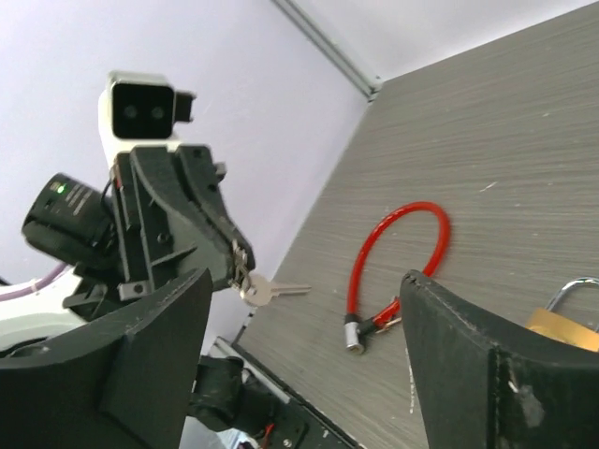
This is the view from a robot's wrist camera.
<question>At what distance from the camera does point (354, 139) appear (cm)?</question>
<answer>93.1 cm</answer>
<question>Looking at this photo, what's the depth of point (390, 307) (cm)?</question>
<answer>53.8 cm</answer>
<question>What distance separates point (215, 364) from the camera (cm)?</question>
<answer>57.1 cm</answer>
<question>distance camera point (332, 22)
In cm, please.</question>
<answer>94.0 cm</answer>
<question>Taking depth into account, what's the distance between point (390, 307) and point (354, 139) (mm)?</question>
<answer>498 mm</answer>
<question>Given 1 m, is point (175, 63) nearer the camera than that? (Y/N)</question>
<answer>Y</answer>
